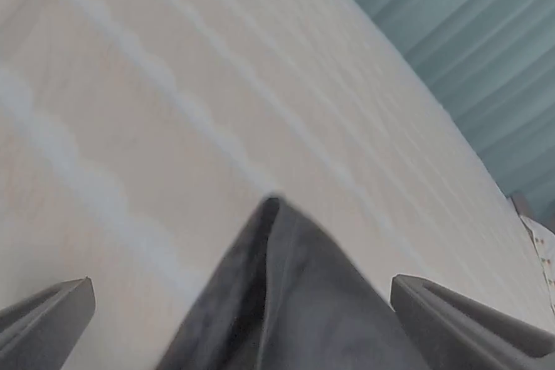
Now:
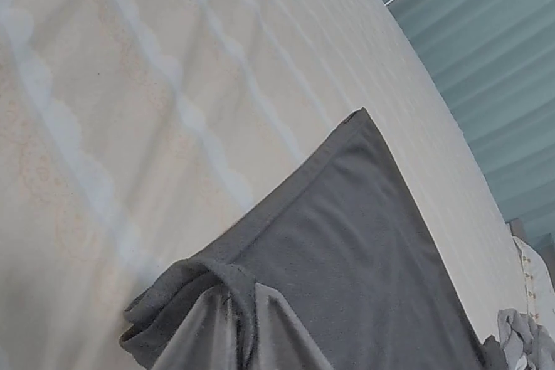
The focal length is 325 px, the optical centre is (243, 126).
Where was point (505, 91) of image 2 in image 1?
[490, 57]
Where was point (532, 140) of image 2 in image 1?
[526, 106]
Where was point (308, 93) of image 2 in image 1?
[118, 221]
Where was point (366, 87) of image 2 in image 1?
[307, 117]
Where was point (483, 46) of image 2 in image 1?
[458, 9]
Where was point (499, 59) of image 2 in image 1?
[478, 21]
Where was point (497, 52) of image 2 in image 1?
[475, 14]
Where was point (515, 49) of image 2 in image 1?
[495, 7]
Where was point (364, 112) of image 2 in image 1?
[291, 201]
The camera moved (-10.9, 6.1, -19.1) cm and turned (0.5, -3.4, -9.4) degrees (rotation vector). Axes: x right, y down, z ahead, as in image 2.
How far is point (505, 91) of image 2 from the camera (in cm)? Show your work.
In image 1: (490, 57)
Lens distortion: too large to triangulate
Depth by eye ≈ 123.9 cm
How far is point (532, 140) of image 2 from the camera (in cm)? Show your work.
In image 1: (526, 106)
Lens distortion: too large to triangulate
Depth by eye ≈ 122.7 cm
